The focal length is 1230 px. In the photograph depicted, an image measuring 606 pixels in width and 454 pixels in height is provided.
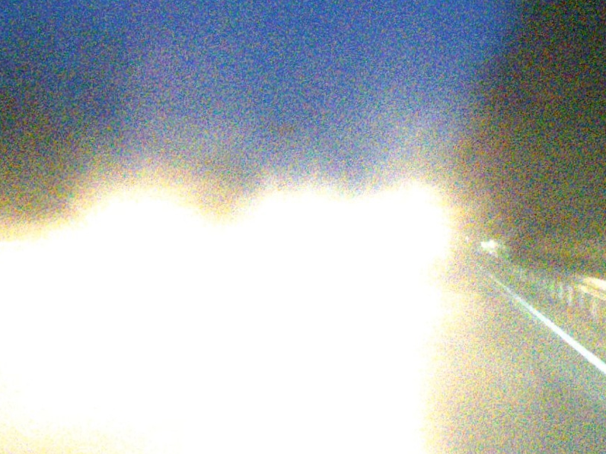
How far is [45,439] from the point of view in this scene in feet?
30.4

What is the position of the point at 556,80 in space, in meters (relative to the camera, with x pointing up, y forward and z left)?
(5.28, 45.41, -9.48)

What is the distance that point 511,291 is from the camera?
3092cm

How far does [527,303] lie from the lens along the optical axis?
2585 centimetres

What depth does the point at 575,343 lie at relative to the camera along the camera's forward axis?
16454 mm

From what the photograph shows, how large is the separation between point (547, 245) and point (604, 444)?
129 ft

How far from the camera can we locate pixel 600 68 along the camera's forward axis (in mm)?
37989

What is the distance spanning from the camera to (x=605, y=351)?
49.8ft

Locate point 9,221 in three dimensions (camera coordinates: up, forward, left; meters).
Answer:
(0.06, 14.19, 3.21)

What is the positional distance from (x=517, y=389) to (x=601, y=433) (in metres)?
2.79

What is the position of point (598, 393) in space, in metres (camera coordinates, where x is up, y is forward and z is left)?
(-1.52, 11.43, -2.80)

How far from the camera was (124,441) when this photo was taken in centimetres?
866

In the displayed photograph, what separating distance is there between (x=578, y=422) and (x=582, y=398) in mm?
1556

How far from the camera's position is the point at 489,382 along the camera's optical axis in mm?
12249

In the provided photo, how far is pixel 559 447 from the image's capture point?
867 cm
